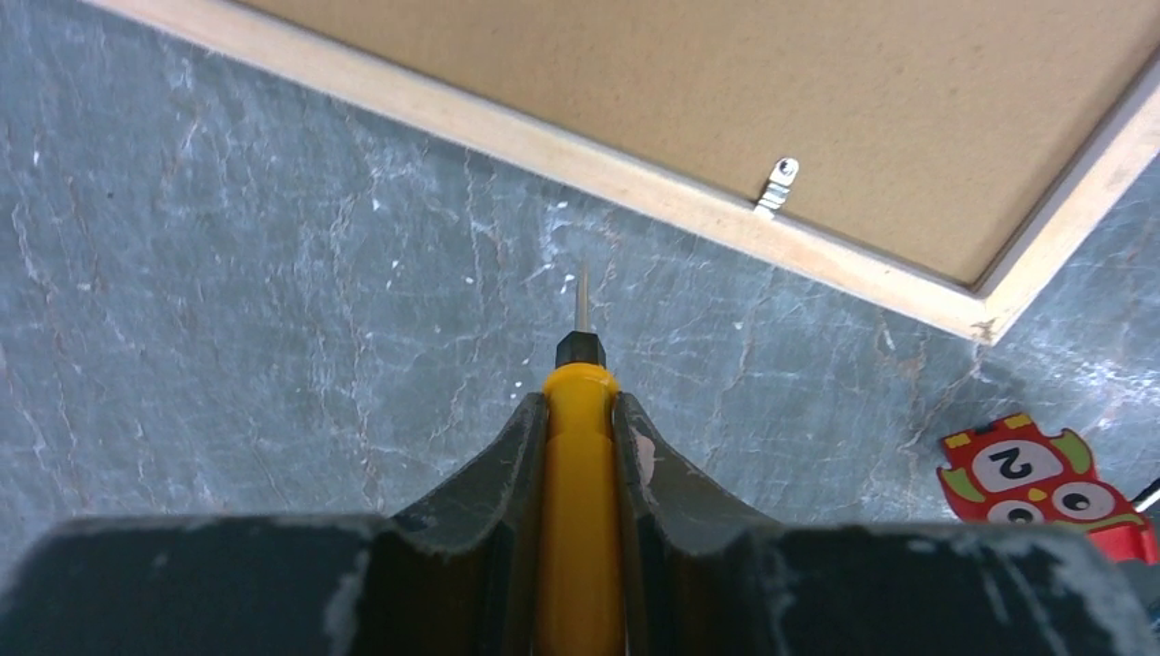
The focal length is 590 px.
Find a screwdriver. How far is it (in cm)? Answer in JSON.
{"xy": [577, 597], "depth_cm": 9.2}
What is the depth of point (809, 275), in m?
0.22
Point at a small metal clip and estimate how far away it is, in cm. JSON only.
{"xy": [774, 194], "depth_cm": 21.4}
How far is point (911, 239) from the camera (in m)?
0.22
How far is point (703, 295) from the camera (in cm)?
24.8
